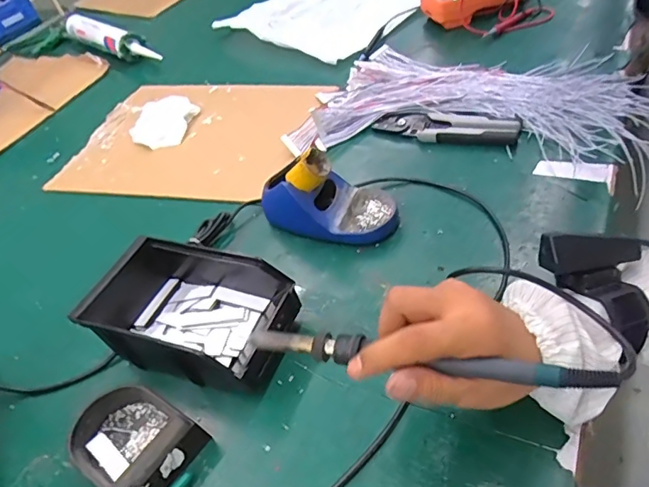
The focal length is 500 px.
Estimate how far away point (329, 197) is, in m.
0.514
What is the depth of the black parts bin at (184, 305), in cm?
47.3
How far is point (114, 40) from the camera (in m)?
0.915
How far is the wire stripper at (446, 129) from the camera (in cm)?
66.2
